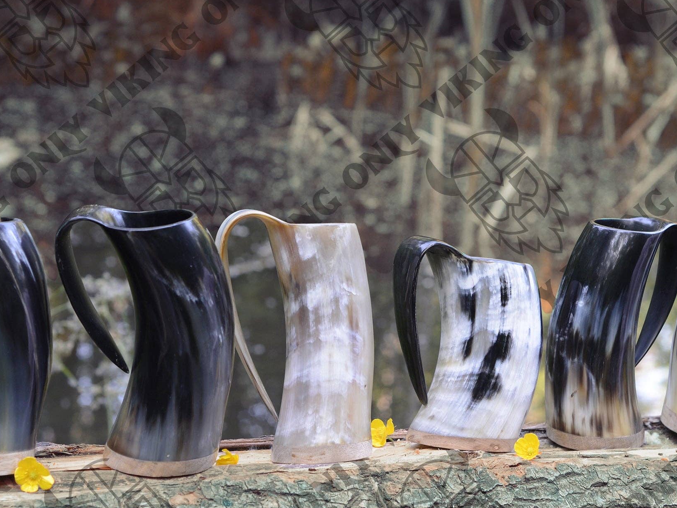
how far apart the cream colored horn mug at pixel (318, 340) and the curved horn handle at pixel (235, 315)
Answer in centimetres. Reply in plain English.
The real-world distance between the cream colored horn mug at pixel (318, 340) and the curved horn handle at pixel (235, 315) is approximately 5.7 centimeters.

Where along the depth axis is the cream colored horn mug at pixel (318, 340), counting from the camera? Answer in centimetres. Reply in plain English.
The camera sees the cream colored horn mug at pixel (318, 340) at a depth of 70.0 centimeters.

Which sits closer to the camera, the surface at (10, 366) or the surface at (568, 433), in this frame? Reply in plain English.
Looking at the surface at (10, 366) and the surface at (568, 433), the camera sits closer to the surface at (10, 366).

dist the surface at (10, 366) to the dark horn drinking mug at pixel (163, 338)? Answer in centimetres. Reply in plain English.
Going straight from the surface at (10, 366) to the dark horn drinking mug at pixel (163, 338) covers 8.9 centimeters.

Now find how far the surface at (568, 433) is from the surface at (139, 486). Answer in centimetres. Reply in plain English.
The actual distance between the surface at (139, 486) and the surface at (568, 433) is close to 28.5 centimeters.

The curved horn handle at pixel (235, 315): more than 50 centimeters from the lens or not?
yes

